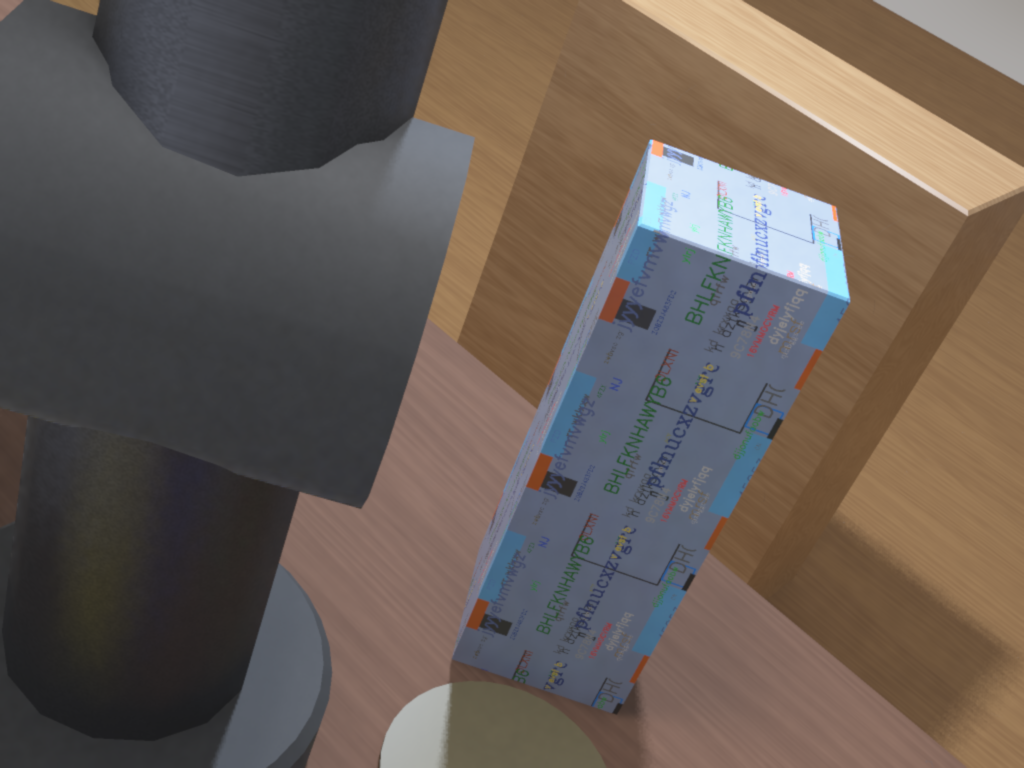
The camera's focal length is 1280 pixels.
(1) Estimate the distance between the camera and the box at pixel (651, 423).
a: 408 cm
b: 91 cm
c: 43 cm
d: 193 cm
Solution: c: 43 cm
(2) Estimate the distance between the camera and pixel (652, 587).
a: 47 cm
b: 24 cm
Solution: a: 47 cm
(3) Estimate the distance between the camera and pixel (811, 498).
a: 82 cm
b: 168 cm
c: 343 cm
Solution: b: 168 cm
